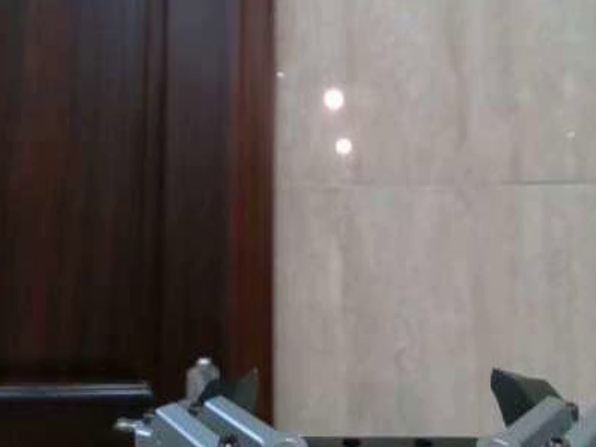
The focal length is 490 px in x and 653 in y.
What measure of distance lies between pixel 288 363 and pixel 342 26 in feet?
1.08

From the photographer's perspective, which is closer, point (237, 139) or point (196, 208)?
point (237, 139)

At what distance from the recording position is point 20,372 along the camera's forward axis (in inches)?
29.49

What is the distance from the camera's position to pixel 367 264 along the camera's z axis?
599 millimetres

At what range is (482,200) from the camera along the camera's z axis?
0.59 meters

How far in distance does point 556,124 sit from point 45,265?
0.73 m

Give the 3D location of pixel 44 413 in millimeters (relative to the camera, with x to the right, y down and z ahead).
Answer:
(-357, 202, 737)

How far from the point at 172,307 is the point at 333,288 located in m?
0.25

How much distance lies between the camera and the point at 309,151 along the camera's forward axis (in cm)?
62.1

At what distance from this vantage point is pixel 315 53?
0.63 m

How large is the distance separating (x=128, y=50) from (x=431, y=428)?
0.59 m

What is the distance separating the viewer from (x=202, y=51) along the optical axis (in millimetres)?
744

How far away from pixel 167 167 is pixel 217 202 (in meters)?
0.09

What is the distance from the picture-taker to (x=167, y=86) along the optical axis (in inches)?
29.48

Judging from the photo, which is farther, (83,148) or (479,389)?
(83,148)

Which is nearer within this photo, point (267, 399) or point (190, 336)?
point (267, 399)

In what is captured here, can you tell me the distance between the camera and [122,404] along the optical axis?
2.369 feet

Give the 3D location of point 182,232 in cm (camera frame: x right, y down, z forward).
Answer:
(-16.3, 0.9, 72.7)

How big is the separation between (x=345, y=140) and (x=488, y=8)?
0.23 metres

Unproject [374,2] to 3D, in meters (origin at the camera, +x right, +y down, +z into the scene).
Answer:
(0.101, -0.217, 0.628)

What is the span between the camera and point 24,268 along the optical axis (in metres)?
0.76
